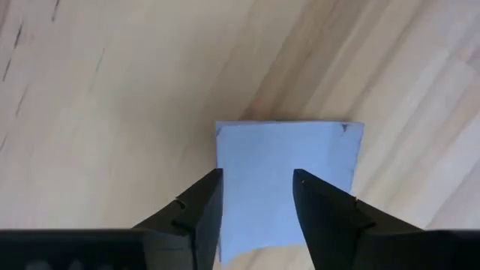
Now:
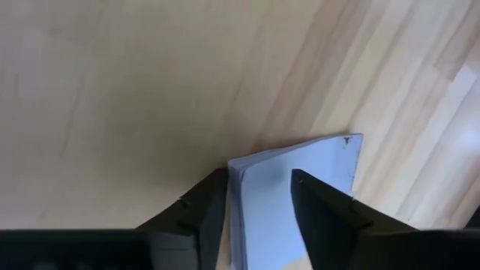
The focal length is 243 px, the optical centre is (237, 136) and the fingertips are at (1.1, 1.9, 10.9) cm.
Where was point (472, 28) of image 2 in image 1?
out of view
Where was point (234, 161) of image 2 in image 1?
[223, 123]
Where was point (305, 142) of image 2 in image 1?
[297, 120]
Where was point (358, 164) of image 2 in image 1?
[358, 155]
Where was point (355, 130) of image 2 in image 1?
[357, 119]
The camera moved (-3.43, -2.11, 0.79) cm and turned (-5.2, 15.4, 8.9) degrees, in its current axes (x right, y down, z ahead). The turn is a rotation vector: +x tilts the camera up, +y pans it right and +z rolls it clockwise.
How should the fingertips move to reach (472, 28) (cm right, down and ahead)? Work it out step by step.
In image 1: out of view, so can't triangulate
Depth by eye ~ 12.2 cm
Right of the camera = (x - centre x) * depth / focal length = (472 - 237) * 12.2 / 243 = 11.8 cm
Down from the camera = (y - centre y) * depth / focal length = (28 - 136) * 12.2 / 243 = -5.4 cm
Offset = (right, down, depth) - fingertips = (11.8, -5.4, 12.2) - (1.1, 1.9, 10.9) = (10.7, -7.3, 1.3) cm
Would the fingertips close on that exact spot? no
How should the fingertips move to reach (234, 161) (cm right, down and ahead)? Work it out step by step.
In image 1: (223, 123)
Lens distortion: small
With the camera's turn undone = (223, 123) rotated by (5.2, -15.4, -8.9) degrees = (151, 107)
Disparity in x = 151 - 234 = -83 px
Pixels from centre = 151 - 237 = -86 px
Depth = (focal length * move right - pixels from centre * move ahead) / disparity = (243 * (-3.43) - (-86) * 0.79) / (-83) = (-833.49 - (-67.94)) / (-83) = -765.55 / (-83) = 9.2 cm
Right of the camera = (x - centre x) * depth / focal length = (234 - 237) * 9.2 / 243 = -0.1 cm
Down from the camera = (y - centre y) * depth / focal length = (161 - 136) * 9.2 / 243 = 0.9 cm
Offset = (right, down, depth) - fingertips = (-0.1, 0.9, 9.2) - (1.1, 1.9, 10.9) = (-1.2, -1.0, -1.7) cm
Would the fingertips close on that exact spot? maybe
